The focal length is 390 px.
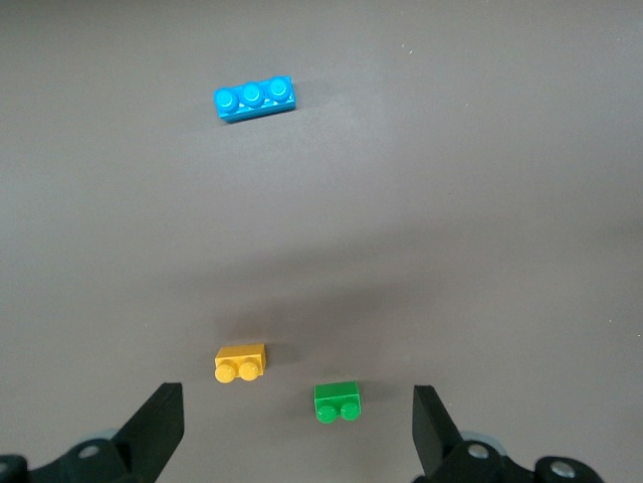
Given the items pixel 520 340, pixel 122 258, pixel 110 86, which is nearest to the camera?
pixel 110 86

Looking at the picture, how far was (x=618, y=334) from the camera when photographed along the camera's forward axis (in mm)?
581

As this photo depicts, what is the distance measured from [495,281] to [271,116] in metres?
0.388

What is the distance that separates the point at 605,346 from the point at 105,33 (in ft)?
2.690

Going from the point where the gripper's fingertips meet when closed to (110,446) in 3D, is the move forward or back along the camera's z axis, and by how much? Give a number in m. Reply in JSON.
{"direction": "back", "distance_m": 0.051}

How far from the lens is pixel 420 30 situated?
0.496 metres

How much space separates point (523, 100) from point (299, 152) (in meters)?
0.307

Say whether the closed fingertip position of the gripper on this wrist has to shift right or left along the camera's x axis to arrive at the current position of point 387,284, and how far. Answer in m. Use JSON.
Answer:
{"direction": "right", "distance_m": 0.099}

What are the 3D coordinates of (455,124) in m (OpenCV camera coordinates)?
(0.175, -0.162, 0.518)

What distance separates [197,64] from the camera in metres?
0.493

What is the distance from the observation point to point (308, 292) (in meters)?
0.551

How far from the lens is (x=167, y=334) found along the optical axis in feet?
1.819

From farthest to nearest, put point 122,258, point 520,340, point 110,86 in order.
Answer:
point 520,340 > point 122,258 > point 110,86

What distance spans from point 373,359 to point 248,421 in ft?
0.687

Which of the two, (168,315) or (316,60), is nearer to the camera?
(316,60)

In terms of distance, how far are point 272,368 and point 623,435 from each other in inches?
22.16

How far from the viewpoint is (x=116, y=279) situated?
21.15 inches

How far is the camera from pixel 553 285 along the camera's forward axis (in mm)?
564

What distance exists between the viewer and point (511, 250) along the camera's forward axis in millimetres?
552

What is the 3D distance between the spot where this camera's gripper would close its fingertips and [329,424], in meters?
0.474

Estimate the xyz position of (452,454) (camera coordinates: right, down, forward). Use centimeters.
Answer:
(3.6, 5.9, 11.0)

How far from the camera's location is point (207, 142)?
1.674 feet

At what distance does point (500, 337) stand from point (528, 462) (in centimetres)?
22.2

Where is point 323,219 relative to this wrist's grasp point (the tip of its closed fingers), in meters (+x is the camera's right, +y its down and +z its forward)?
(0.008, -0.098, 0.370)

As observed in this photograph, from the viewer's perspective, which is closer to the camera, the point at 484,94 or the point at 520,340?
the point at 484,94

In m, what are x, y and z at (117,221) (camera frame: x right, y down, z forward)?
(-0.281, -0.032, 0.524)

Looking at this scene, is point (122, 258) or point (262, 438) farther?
point (262, 438)
